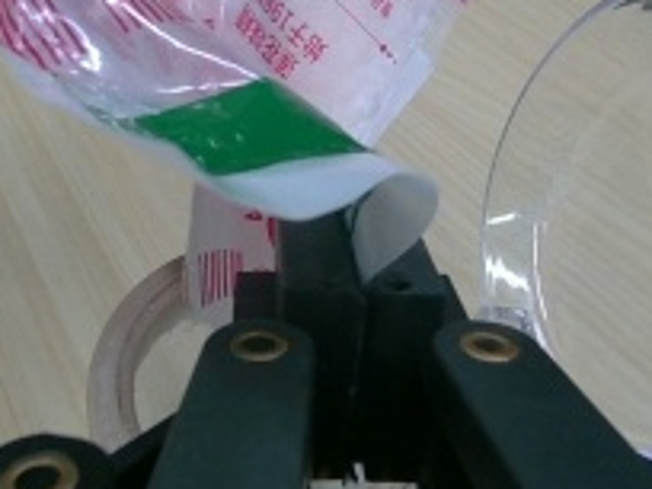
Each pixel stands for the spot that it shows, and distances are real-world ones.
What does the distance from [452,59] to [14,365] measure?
0.977 feet

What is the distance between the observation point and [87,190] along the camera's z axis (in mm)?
308

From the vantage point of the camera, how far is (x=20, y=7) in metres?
0.096

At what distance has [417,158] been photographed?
35.0cm

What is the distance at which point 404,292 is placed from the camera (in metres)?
0.083

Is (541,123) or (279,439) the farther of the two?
(541,123)

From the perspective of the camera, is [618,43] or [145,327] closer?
[618,43]

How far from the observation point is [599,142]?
0.502ft

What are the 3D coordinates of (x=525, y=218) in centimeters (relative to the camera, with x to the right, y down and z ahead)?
(4.4, -0.6, 15.9)

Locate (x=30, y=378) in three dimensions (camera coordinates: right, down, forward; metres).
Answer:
(-0.105, 0.048, 0.244)

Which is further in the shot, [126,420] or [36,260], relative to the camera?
[36,260]

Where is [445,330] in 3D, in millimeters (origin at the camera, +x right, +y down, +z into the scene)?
(13, 9, 80)

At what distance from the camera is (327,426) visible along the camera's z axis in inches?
3.34

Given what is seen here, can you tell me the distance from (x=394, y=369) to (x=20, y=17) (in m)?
0.071

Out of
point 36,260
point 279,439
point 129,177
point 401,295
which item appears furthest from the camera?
point 129,177

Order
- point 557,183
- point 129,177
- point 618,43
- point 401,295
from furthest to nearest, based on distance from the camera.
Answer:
point 129,177 > point 557,183 > point 618,43 > point 401,295

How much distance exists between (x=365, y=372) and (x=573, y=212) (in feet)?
0.316

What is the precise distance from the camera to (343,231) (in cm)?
9.5

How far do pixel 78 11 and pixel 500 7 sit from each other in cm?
42.3

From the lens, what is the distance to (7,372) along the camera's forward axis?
24.4 cm

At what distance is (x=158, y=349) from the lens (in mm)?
166
